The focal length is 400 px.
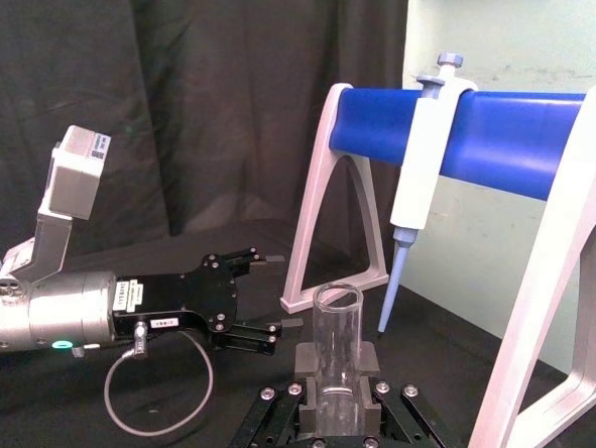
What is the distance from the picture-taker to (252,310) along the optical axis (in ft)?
1.698

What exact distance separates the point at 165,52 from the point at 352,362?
664 millimetres

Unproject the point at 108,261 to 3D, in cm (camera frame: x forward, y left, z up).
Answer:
(67.1, 31.9, -6.4)

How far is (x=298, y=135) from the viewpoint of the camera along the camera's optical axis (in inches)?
31.98

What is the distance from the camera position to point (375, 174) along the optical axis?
2.833 ft

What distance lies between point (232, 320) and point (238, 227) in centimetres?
49.1

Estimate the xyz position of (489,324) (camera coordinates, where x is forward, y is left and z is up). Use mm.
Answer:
(818, -401, -210)

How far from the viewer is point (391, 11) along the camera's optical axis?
0.742m

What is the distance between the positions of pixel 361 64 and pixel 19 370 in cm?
72.4

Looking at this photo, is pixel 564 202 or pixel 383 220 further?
pixel 383 220

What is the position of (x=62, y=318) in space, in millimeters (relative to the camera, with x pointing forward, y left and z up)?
(290, 172, -69)

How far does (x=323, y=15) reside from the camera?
2.437 feet

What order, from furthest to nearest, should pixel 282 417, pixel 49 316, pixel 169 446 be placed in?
pixel 169 446 → pixel 49 316 → pixel 282 417

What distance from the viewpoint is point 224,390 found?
385 millimetres

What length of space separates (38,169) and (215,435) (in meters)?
0.511

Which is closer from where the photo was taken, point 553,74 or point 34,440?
point 34,440

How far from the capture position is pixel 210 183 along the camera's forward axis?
2.572ft

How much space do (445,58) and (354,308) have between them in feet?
0.813

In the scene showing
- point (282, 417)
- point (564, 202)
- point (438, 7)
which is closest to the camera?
point (282, 417)

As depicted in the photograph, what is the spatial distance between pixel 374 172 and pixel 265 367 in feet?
1.824

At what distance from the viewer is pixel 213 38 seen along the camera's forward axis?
0.689 meters

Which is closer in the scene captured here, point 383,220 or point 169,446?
point 169,446

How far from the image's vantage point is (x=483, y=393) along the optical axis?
1.247ft
